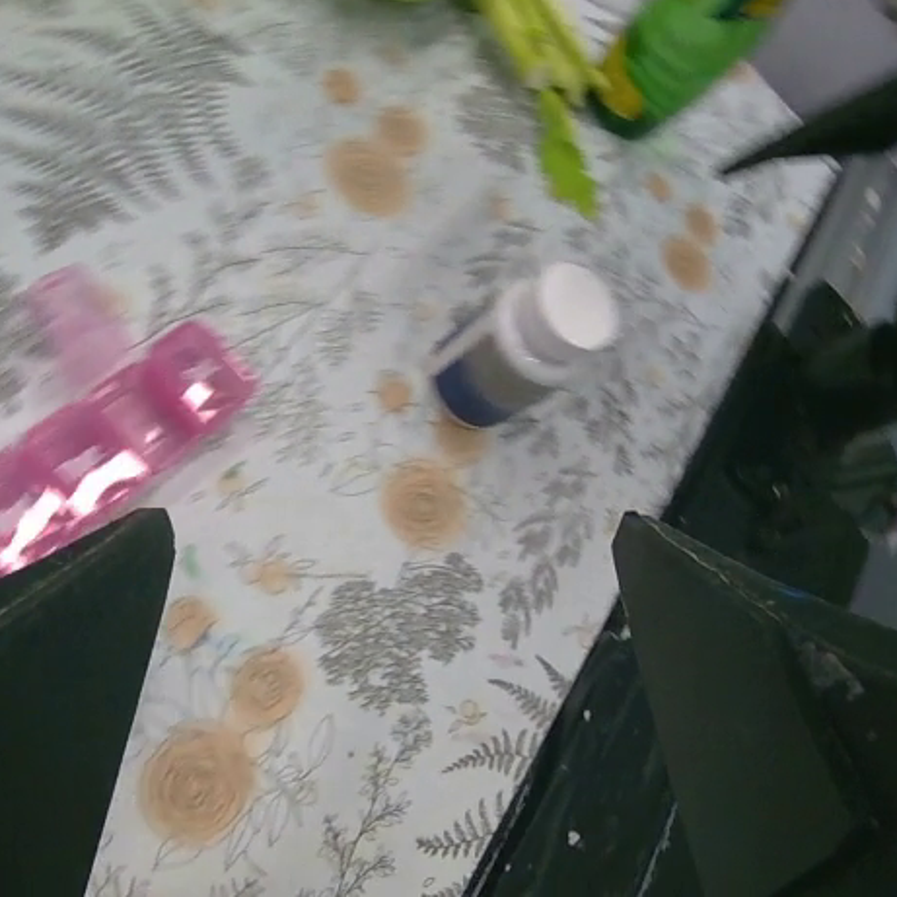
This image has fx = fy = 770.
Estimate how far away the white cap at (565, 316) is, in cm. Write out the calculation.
Physical span ≈ 3.7 cm
Opposite edges: (545, 269), (583, 355)
Span in the image = √((583 - 545)² + (355 - 269)²) = 94 px
Distance from the camera = focal length · physical span / span in the image = 770 · 3.7 / 94 = 30.3 cm
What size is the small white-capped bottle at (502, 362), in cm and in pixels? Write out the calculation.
Physical span ≈ 9.2 cm
Opposite edges: (444, 408), (605, 282)
Span in the image = √((605 - 444)² + (408 - 282)²) = 204 px
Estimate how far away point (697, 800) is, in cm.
10.9
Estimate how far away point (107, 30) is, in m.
0.351
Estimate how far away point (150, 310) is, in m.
0.319
